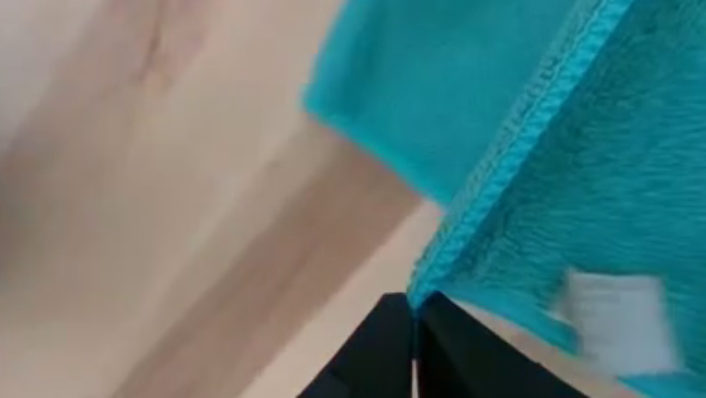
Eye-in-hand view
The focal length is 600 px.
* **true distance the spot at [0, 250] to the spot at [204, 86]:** 11cm
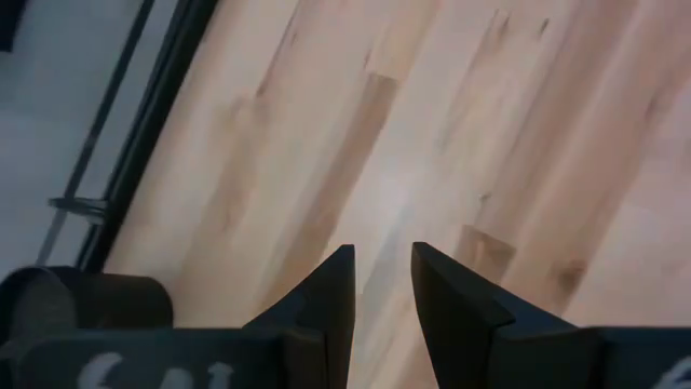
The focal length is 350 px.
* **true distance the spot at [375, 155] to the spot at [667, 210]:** 20cm
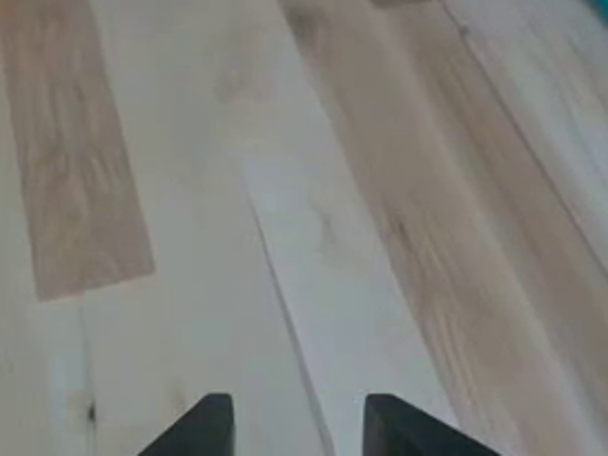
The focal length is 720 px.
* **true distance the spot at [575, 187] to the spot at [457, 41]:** 9cm
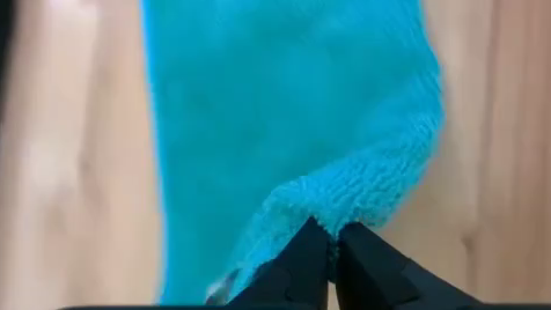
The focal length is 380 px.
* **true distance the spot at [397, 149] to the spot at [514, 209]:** 5cm
